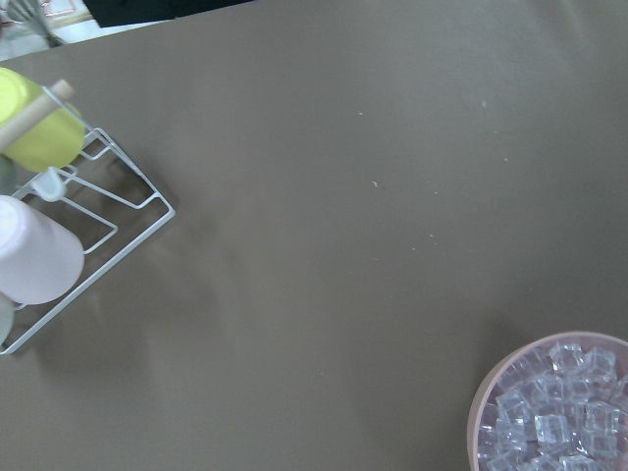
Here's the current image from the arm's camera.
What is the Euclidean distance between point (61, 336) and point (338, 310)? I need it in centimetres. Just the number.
29.1
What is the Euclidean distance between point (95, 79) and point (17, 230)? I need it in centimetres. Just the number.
27.0
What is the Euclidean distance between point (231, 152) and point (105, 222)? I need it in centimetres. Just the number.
15.4
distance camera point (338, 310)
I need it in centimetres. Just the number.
48.7
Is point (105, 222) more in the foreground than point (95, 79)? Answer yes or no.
Yes.
